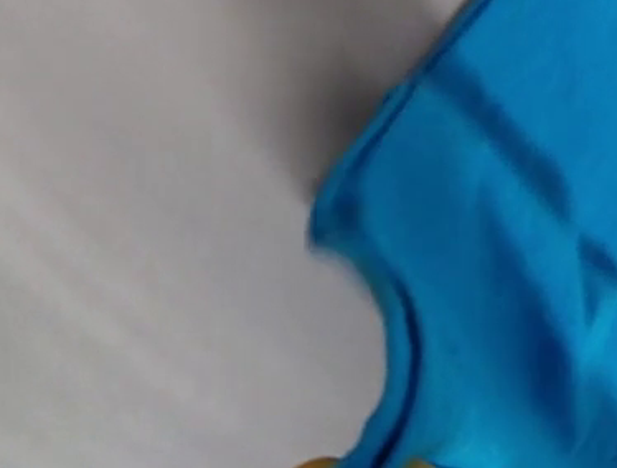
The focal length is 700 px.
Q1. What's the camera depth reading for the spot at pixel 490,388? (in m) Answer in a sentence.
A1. The spot at pixel 490,388 appears at a camera distance of 0.214 meters.

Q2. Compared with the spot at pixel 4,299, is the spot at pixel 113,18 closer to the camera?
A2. yes

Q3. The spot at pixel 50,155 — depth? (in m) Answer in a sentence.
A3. The distance from the camera to the spot at pixel 50,155 is 0.150 meters.

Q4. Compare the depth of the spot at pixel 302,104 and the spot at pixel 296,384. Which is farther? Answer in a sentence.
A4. Given the spot at pixel 302,104 and the spot at pixel 296,384, the farther one from the lens is the spot at pixel 296,384.

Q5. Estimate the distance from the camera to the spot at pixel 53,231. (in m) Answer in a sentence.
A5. From the lens, the spot at pixel 53,231 is about 0.158 meters away.

